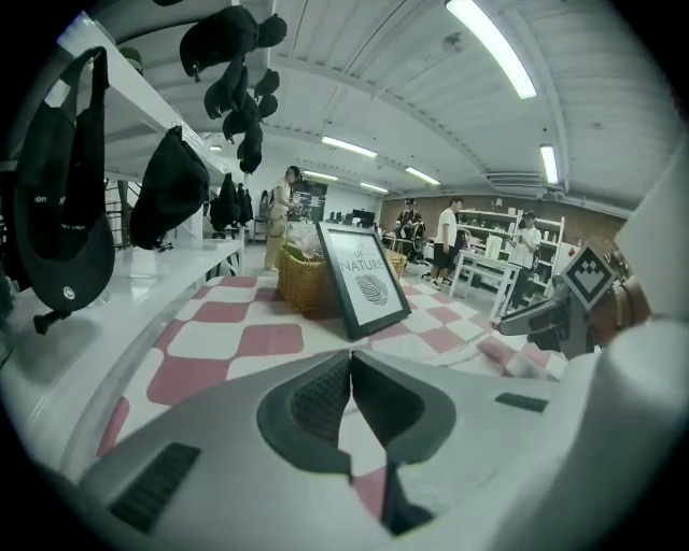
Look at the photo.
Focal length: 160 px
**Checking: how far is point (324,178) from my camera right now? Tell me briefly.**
Somewhere near 4.67 meters.

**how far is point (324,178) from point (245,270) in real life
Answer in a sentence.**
It comes to 3.97 meters.

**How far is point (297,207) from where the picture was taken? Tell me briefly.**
About 2.16 meters from the camera.

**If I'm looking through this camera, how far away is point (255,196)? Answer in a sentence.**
The depth is 3.86 meters.

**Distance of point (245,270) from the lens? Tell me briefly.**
Estimated at 2.12 meters.

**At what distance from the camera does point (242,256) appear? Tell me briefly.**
Maybe 1.15 meters.

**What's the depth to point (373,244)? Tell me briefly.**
Roughly 0.34 meters.

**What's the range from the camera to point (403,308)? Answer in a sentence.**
I'd say 0.30 meters.

